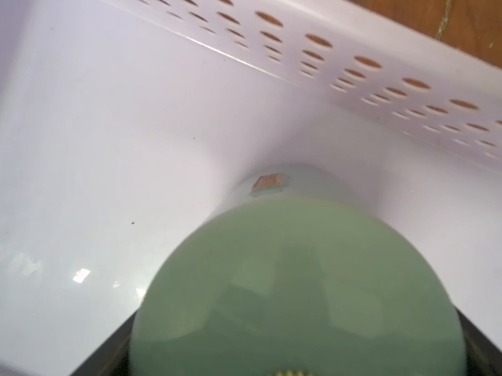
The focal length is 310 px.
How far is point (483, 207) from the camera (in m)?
0.153
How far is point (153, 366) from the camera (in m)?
0.065
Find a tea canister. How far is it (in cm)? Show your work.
Pixel: (295, 305)
Endpoints: (145, 295), (448, 295)
Span in pixels = 448 - 145 = 303 px
Physical span ≈ 6.7 cm
Distance from the camera = focal length · physical span / span in pixels = 310 · 6.7 / 303 = 6.9 cm
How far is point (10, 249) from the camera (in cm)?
15.4
